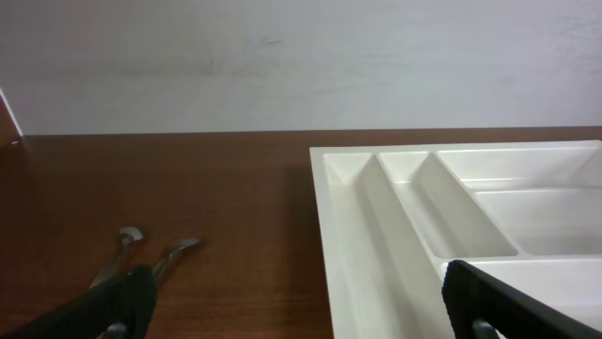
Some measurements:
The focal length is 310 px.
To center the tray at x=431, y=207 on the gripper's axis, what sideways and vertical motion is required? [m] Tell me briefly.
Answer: Move 0.172 metres to the right and 0.150 metres down.
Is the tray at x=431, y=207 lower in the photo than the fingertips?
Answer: No.
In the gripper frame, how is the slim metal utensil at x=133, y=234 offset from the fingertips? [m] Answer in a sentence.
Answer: You'd move 0.197 metres to the left, 0.151 metres down and 0.213 metres forward.
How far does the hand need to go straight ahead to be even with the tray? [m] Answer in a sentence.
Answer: The axial distance from the jaws to the tray is 0.271 metres.
